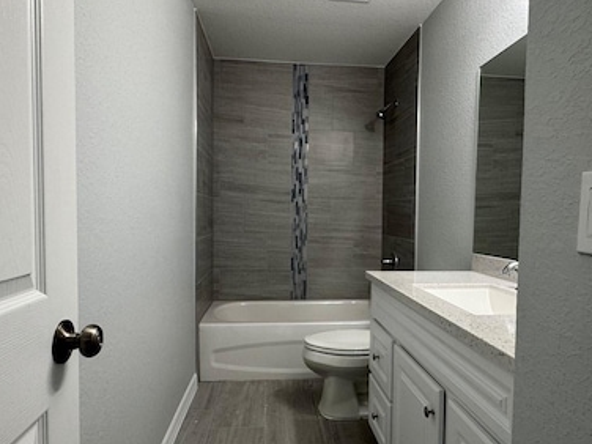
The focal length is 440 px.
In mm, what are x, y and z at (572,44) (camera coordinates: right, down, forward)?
(372, -237, 585)

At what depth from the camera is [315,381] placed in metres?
2.93

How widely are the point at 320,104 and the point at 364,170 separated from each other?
66 centimetres

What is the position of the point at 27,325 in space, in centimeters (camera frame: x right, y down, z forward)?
(-36, 14, 60)

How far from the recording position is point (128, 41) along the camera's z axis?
148 cm

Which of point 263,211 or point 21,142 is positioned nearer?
point 21,142

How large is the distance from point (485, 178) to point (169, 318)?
162cm

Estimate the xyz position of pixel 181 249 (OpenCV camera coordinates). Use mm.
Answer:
(-610, 153, 2419)

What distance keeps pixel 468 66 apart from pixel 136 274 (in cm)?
180

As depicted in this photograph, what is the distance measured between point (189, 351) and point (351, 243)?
1.66 m

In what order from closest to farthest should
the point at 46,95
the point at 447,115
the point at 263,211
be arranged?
the point at 46,95, the point at 447,115, the point at 263,211

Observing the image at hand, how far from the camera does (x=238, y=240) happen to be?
367 cm

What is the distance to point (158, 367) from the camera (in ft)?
6.23

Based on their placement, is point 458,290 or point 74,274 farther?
point 458,290

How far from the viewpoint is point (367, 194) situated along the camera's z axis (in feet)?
12.3

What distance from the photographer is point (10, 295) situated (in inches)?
22.7

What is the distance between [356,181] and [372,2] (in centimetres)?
150

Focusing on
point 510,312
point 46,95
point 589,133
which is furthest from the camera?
point 510,312

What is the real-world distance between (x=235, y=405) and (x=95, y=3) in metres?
2.16

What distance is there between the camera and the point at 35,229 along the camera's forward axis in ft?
2.09

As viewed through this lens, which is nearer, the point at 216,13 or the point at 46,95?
the point at 46,95

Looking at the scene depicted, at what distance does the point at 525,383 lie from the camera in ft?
2.24

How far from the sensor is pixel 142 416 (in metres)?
1.66
